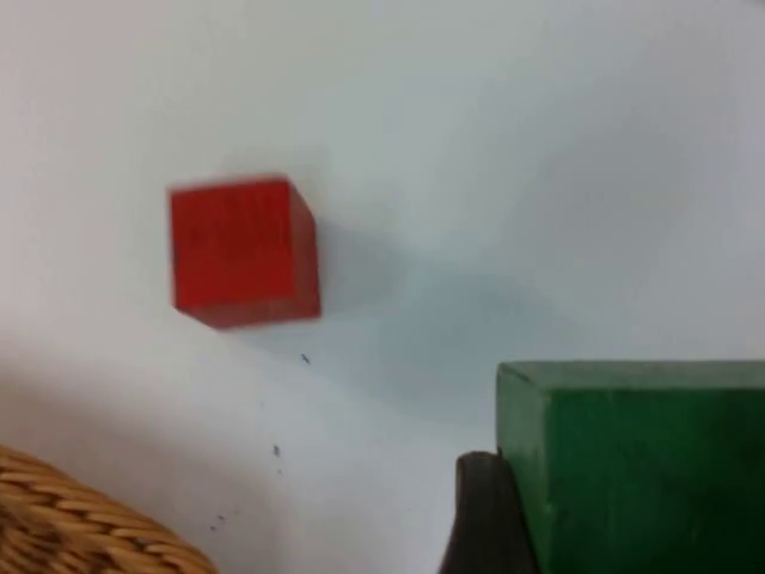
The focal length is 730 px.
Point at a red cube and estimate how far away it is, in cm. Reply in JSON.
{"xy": [245, 266], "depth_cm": 28.6}
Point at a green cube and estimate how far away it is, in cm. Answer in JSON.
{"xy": [636, 459], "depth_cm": 8.2}
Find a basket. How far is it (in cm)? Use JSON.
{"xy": [60, 526], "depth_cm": 25.9}
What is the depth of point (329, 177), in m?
0.345
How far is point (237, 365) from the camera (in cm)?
33.1
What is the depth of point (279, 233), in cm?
28.8
